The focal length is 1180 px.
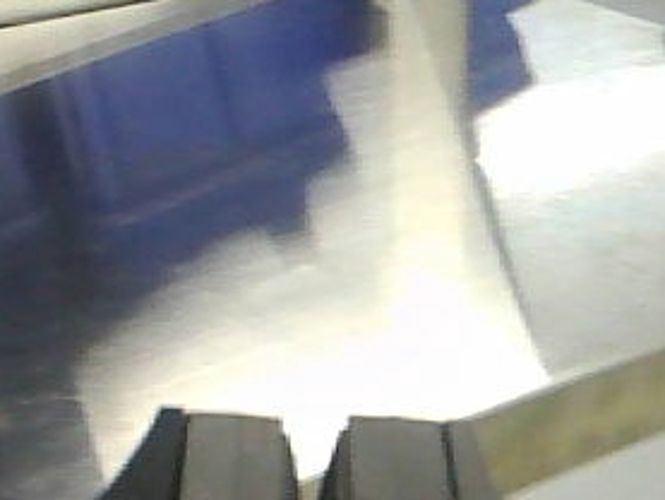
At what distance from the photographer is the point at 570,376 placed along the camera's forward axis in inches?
13.53

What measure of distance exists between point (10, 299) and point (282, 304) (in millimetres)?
92

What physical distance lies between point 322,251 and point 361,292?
1.38 inches

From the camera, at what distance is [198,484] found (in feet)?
0.324

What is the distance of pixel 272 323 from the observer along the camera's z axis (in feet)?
1.243

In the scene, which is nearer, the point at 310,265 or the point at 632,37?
the point at 310,265

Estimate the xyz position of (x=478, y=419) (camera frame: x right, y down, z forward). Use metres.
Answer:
(0.040, 0.046, 0.328)

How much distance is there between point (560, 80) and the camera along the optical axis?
0.598 m

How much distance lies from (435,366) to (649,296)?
0.081 m

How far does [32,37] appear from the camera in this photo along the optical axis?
71.0cm

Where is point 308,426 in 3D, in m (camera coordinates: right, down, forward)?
(-0.006, 0.048, 0.322)

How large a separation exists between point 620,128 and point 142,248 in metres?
0.225

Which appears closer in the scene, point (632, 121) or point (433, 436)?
point (433, 436)

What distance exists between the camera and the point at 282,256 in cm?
42.6

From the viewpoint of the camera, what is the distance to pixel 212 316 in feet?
1.258

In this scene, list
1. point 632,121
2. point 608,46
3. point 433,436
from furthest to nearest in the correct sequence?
1. point 608,46
2. point 632,121
3. point 433,436

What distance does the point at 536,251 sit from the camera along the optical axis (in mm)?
421
